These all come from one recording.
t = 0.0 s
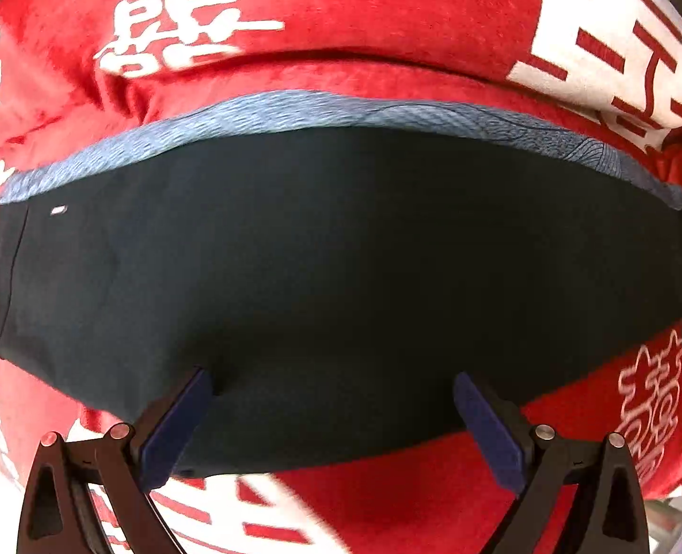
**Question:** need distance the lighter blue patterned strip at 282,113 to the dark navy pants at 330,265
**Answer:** Estimated: 8.5 cm.

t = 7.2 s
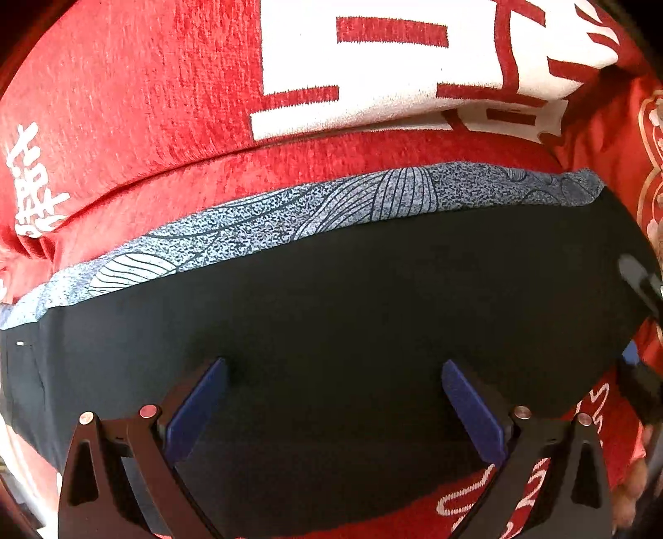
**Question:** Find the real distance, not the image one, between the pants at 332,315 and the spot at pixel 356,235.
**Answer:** 4.1 cm

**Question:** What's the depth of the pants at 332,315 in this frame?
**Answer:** It's about 11.3 cm away.

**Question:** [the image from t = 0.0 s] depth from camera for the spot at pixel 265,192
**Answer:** That's 13.1 cm.

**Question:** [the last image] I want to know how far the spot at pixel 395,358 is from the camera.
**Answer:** Estimated at 10.6 cm.

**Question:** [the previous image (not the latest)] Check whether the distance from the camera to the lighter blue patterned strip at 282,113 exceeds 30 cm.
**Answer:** No

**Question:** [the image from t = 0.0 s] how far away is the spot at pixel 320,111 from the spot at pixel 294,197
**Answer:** Around 5.0 cm.

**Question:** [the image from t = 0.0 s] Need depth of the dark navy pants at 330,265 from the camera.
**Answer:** 12.5 cm from the camera.

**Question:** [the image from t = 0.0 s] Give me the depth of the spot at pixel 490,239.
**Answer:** It's roughly 13.1 cm from the lens.

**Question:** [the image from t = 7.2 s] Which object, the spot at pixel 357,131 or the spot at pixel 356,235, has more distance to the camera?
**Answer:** Probably the spot at pixel 357,131.

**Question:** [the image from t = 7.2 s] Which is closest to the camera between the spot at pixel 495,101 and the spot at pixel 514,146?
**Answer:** The spot at pixel 495,101 is closer to the camera.

